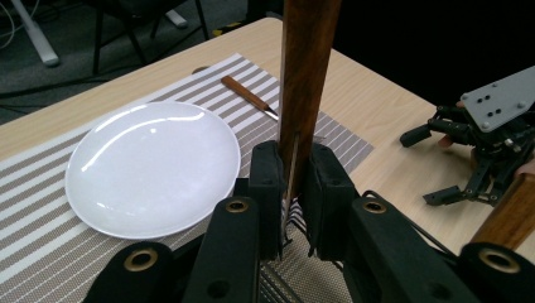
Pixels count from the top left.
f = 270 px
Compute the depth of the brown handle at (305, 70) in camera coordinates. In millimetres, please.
approximately 69 millimetres
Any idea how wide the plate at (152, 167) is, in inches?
approximately 7.8 inches
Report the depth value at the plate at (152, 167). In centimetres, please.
approximately 33.9 centimetres
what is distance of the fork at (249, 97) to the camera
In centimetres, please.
approximately 42.7 centimetres
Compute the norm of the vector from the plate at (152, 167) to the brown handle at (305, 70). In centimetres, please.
approximately 31.3 centimetres
